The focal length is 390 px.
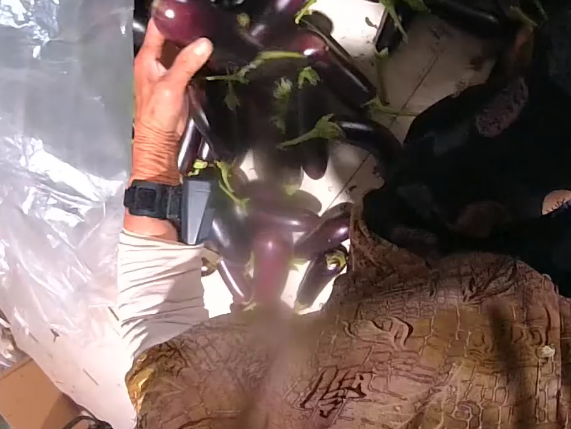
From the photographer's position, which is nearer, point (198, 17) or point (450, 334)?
point (450, 334)

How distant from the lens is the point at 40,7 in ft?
0.972

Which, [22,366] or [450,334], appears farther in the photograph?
[22,366]

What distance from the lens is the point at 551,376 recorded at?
0.626 ft

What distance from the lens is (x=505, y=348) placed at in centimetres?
23.0

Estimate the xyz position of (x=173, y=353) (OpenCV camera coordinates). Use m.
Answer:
(-0.094, 0.122, 0.311)

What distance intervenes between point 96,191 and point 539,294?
0.552 meters

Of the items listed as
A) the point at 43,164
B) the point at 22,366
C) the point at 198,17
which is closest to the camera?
the point at 198,17

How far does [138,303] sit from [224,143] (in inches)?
16.06

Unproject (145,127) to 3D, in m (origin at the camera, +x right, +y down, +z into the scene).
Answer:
(-0.141, -0.085, 0.365)

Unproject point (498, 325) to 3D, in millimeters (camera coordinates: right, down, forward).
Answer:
(159, 90, 254)

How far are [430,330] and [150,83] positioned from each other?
33.5 cm

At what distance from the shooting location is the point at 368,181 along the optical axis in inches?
27.95

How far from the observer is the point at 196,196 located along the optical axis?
37.9cm

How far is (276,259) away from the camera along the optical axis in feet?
2.604

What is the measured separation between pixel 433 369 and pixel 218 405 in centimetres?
14.3

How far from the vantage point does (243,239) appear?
797mm

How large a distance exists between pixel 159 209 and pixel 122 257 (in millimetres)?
67

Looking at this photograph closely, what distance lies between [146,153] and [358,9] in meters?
0.453

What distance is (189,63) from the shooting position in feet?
1.103

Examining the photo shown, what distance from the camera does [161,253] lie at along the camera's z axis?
0.376 m

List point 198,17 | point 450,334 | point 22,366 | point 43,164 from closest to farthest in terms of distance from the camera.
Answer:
point 450,334 → point 198,17 → point 43,164 → point 22,366
